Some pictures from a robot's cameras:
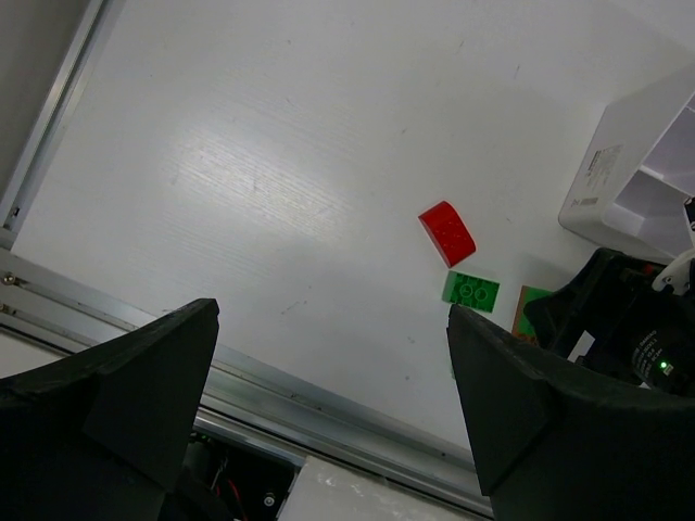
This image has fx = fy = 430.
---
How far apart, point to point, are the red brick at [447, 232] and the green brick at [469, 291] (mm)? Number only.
62
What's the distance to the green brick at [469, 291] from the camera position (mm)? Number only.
423
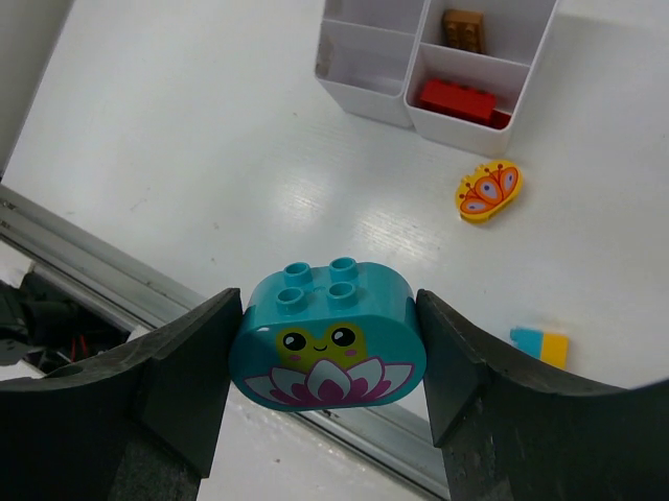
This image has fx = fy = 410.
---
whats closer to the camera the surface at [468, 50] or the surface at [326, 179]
surface at [468, 50]
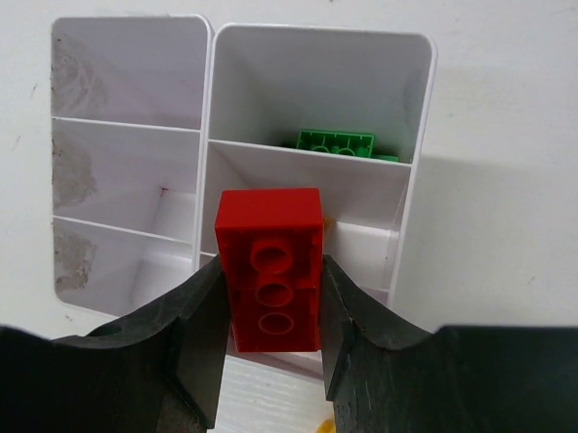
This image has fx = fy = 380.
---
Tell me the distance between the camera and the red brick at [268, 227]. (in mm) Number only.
110
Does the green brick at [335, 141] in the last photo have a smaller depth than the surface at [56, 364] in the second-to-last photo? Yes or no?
Yes.
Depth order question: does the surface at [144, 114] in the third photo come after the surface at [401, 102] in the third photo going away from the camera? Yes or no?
Yes.
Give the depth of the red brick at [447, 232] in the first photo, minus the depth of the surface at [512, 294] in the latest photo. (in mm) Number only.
184
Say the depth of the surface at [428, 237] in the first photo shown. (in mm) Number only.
436
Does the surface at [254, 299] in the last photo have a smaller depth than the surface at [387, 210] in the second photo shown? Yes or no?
Yes.
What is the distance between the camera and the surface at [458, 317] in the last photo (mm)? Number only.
239
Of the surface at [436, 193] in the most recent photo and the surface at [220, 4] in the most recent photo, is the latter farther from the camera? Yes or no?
Yes.
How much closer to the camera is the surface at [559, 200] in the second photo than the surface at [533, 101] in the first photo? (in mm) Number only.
61
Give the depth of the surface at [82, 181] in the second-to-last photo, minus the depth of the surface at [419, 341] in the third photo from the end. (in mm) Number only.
123
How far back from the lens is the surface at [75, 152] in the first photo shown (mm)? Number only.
398
